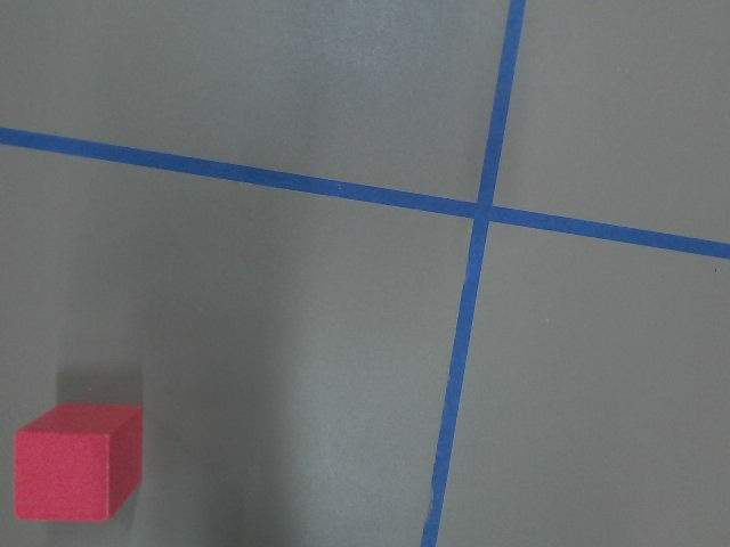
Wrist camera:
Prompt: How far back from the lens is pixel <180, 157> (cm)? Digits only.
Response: 33.0

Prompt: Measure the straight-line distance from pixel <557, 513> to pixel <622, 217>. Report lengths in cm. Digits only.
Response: 20.7

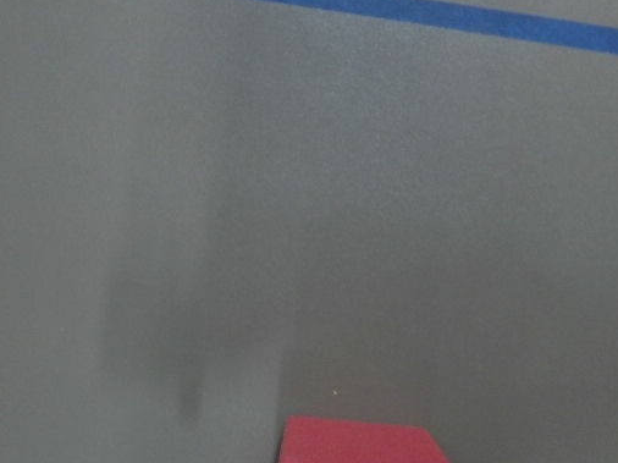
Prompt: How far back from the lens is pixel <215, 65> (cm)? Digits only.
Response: 22.1

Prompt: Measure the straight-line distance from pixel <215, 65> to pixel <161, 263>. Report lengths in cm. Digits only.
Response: 8.1

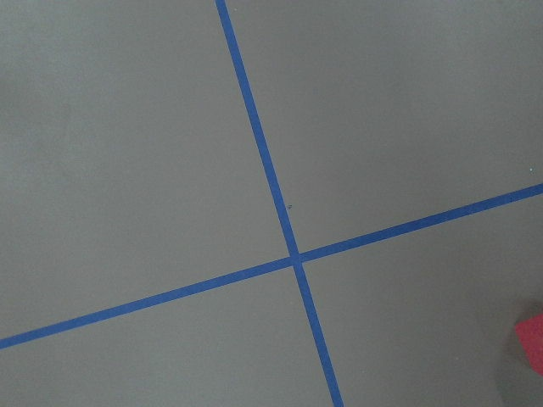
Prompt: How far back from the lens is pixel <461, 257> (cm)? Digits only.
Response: 40.6

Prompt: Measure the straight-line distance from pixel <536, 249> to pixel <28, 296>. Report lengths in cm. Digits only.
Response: 54.3

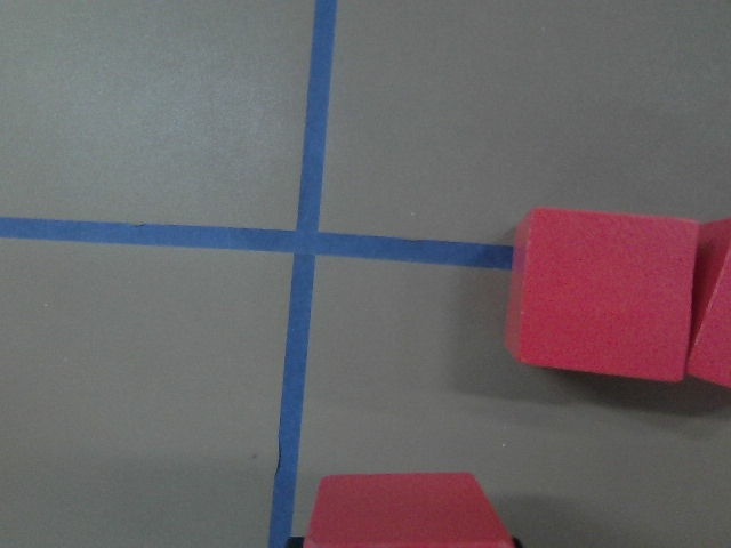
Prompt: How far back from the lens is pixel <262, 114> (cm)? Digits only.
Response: 24.0

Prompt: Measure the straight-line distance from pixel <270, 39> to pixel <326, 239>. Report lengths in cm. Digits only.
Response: 9.5

